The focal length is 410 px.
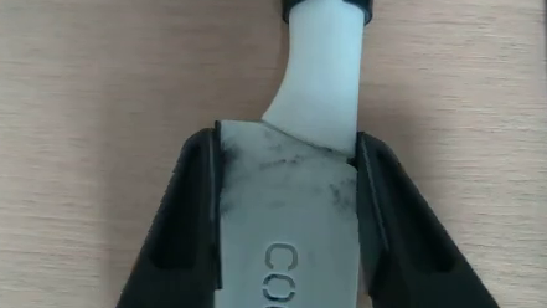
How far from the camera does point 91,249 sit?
0.14m

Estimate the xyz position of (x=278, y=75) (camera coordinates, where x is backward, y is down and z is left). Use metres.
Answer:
(-0.151, -0.029, -0.002)

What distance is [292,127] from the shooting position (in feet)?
0.40

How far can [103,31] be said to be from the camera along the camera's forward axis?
152 mm

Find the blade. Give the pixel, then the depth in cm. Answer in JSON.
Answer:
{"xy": [310, 71], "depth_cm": 12.4}

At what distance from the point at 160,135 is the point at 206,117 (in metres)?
0.02

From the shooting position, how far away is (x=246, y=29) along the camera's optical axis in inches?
6.02

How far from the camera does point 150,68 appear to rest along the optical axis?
5.92 inches

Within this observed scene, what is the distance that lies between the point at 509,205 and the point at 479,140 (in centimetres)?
2.5

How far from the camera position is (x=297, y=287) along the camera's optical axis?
0.378 ft

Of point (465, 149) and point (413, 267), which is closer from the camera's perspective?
point (413, 267)

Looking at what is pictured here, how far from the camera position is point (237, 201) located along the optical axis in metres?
0.12

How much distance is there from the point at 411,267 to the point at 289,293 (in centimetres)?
4.4

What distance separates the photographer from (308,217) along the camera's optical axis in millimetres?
117

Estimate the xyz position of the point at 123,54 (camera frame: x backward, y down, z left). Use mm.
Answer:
(-151, -38, 57)

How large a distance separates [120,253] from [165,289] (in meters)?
0.08

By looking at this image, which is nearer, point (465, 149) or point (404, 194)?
point (404, 194)

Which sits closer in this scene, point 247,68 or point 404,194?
point 404,194
